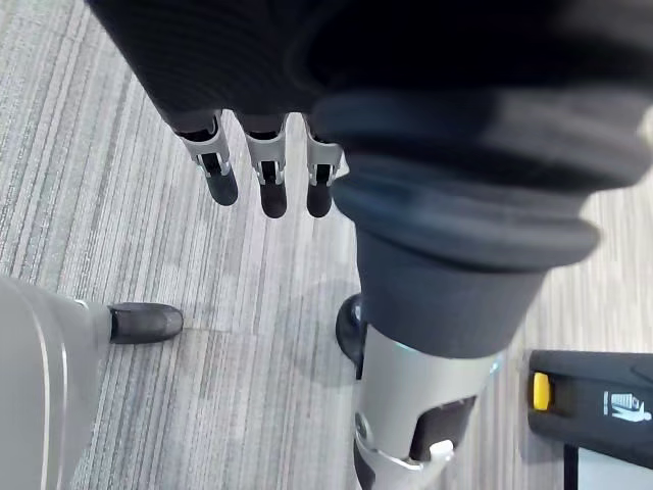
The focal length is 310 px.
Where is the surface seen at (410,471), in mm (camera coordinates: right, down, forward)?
(23, 64, 93)

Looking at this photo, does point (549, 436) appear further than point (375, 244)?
Yes

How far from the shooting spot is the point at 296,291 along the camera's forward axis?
667 mm

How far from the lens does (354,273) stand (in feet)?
2.47

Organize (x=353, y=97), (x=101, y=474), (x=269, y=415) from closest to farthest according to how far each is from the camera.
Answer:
(x=353, y=97), (x=101, y=474), (x=269, y=415)

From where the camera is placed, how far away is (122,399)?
49.5cm

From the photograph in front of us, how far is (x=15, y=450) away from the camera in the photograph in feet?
0.56

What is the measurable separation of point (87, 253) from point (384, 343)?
1.909 feet

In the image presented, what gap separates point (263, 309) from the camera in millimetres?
626

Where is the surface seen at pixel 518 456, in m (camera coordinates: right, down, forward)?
(0.619, 0.673, 1.035)

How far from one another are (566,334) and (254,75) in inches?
65.62

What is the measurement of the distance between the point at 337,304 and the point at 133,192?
455 millimetres

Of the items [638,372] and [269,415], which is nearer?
[269,415]

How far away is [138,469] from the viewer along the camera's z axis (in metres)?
0.49

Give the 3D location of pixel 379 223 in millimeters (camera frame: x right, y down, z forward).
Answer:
(10, -7, 66)

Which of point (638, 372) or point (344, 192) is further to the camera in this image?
point (638, 372)

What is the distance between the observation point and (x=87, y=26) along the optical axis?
0.54 m

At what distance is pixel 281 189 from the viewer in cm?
17.4

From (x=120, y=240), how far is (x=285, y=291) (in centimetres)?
30.3

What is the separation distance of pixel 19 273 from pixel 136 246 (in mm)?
150

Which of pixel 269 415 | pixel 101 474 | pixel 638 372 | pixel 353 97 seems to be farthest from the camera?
pixel 638 372

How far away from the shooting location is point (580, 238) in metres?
0.07

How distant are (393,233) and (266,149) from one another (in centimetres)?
10.1
